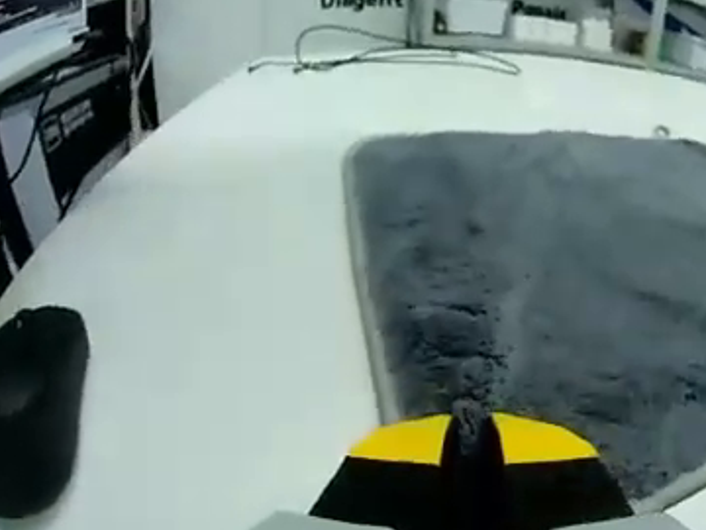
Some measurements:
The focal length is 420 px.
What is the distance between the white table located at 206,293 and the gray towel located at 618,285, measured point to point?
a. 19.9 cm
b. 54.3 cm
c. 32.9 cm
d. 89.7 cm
a

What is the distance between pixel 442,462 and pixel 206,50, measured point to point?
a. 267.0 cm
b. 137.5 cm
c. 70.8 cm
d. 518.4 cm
a

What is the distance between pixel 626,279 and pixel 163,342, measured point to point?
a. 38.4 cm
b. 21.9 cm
b

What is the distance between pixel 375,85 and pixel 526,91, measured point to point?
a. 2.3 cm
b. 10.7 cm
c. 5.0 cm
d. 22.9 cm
d

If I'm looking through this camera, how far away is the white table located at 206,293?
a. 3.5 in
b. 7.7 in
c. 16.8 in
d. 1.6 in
b

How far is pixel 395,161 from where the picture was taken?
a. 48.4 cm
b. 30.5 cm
b

